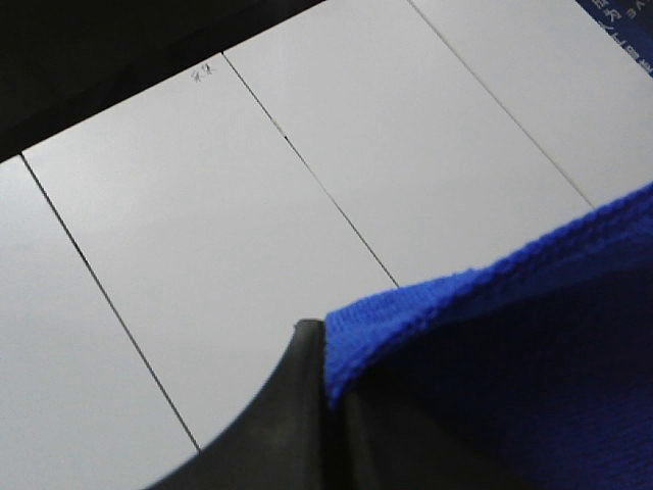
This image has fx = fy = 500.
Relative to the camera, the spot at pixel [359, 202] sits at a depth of 889 mm.
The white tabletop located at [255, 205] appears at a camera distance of 865 mm.
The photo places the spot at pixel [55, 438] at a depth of 714 mm.
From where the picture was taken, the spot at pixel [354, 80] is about 979 mm away.
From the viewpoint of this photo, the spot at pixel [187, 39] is 2171 mm away.
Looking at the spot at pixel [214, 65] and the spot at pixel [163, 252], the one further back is the spot at pixel [214, 65].
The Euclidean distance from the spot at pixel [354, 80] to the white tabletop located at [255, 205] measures 325 mm.
